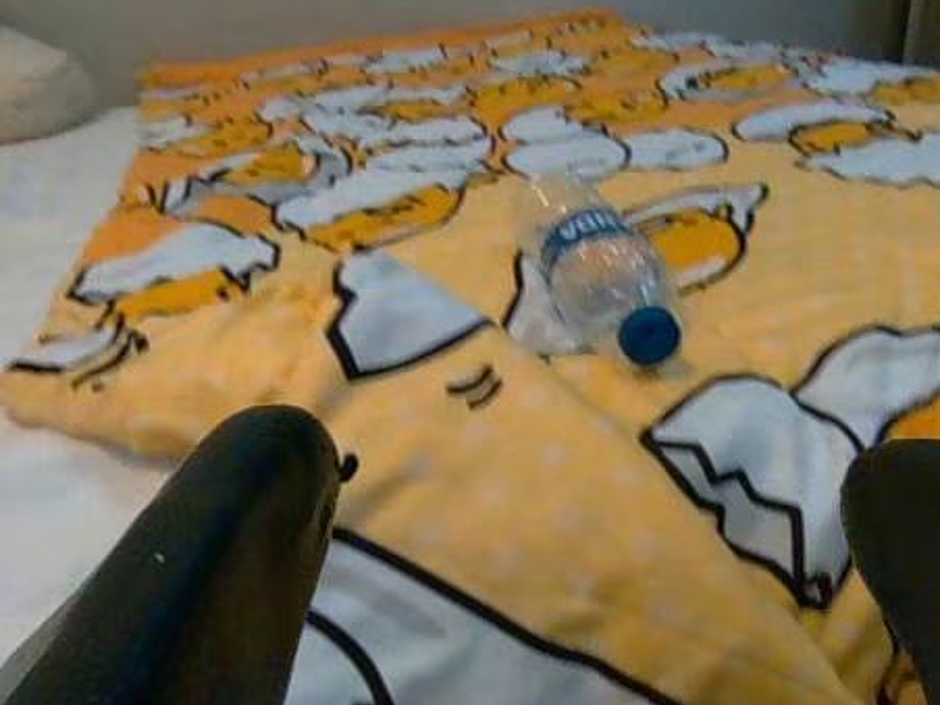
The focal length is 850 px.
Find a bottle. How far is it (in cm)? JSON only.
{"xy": [608, 279], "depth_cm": 43.6}
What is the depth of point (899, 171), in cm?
62.4
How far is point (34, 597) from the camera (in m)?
0.346
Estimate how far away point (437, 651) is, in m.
0.310
